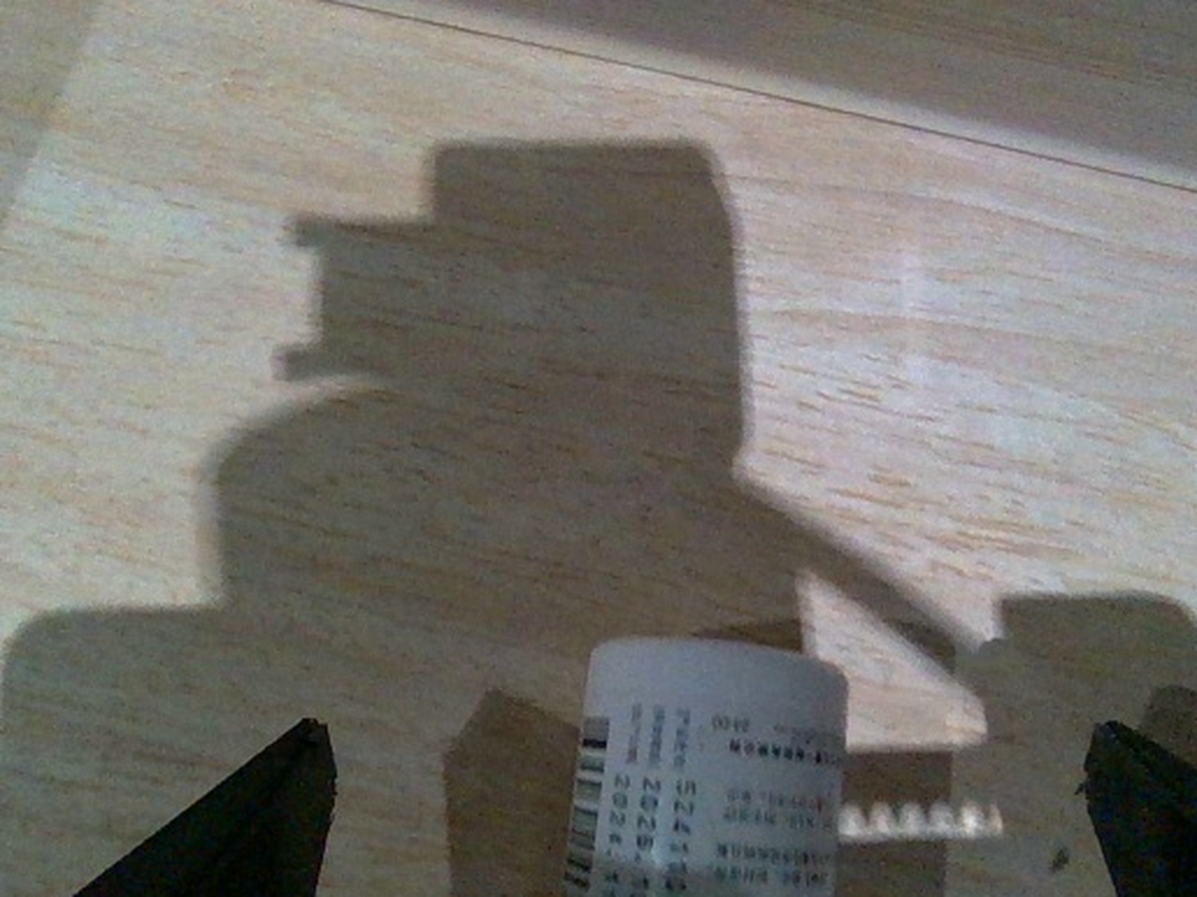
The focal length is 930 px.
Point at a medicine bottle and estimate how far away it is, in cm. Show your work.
Position in the image: (700, 888)
Edges: (566, 863), (835, 879)
Size in the image = sqrt((835 - 566)^2 + (879 - 863)^2) = 269 px
Actual size ≈ 2.8 cm
Depth = focal length * actual size / size in the image = 930 * 2.8 / 269 = 9.7 cm
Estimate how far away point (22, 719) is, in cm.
11.7
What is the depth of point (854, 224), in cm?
14.6
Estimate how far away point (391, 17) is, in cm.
15.0
